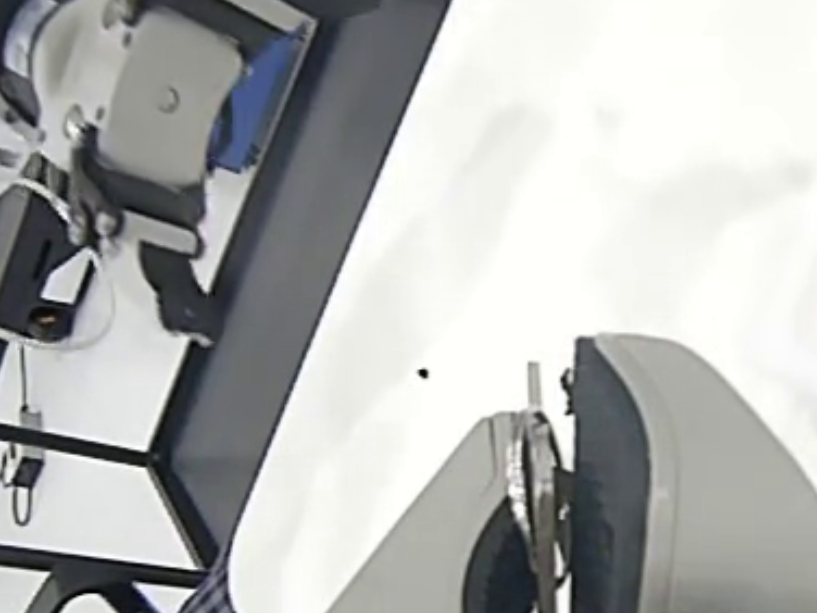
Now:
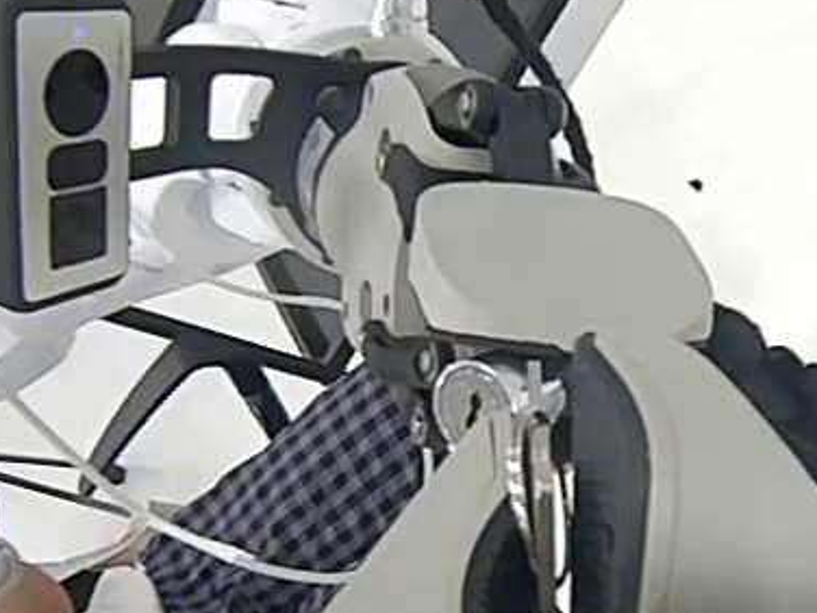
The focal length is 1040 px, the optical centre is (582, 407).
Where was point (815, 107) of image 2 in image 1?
[504, 291]
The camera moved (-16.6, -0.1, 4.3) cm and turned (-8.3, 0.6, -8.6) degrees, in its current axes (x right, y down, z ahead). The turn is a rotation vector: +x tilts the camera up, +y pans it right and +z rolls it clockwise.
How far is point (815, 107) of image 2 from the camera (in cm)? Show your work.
In image 1: (504, 291)
Lens distortion: small
Without the rotation = (504, 291) rotated by (8.3, -0.6, 8.6) degrees = (521, 124)
Disparity in x = 521 - 815 = -294 px
Pixels from centre = 521 - 582 = -61 px
Depth = (focal length * move right - pixels from centre * move ahead) / disparity = (1040 * (-16.6) - (-61) * 4.3) / (-294) = (-17264 - (-262.3)) / (-294) = -17001.7 / (-294) = 57.8 cm
